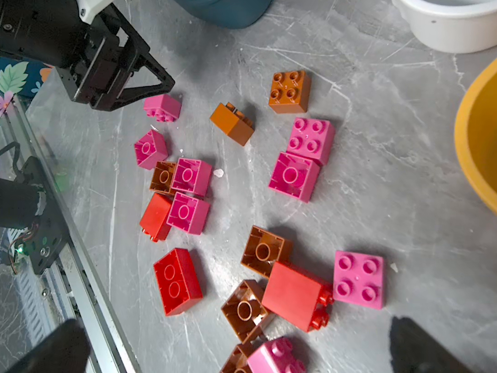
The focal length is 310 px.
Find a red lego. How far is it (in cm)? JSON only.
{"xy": [174, 269], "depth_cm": 29.3}
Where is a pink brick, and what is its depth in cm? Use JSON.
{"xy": [277, 370], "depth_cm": 21.3}
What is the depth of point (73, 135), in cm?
50.1
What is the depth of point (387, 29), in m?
0.270
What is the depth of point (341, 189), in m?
0.253
